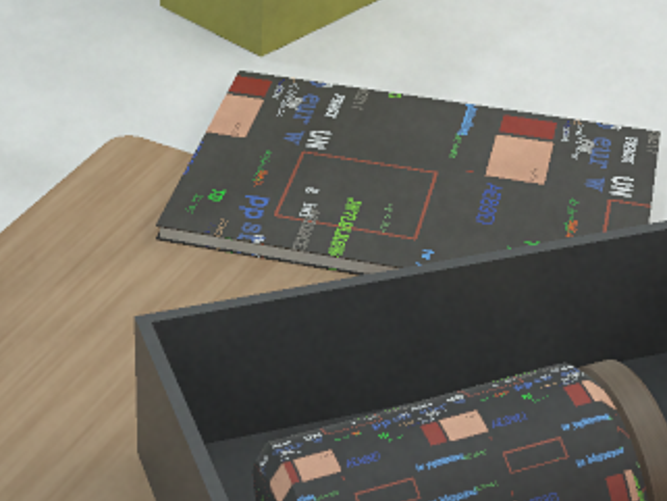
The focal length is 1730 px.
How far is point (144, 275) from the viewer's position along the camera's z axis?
0.85 m

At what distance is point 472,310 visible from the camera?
0.76 meters

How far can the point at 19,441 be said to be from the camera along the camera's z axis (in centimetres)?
74.9

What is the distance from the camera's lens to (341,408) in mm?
767

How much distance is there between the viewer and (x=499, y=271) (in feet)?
2.47

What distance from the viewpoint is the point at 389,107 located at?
0.97 m

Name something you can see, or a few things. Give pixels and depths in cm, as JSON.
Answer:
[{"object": "book", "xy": [397, 177], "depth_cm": 91.3}]
